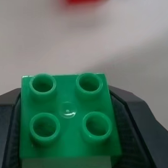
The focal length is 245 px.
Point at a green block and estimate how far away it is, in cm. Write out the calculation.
Position in the image: (67, 123)
Opposite edges: (20, 127), (115, 120)
Apparent size = √((115 − 20)² + (127 − 120)²) = 95 px
Actual size ≈ 3.0 cm
Distance = focal length × actual size / apparent size = 245 × 3.0 / 95 = 7.7 cm
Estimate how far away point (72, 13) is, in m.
0.177
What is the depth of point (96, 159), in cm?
7.4
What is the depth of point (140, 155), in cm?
6.1
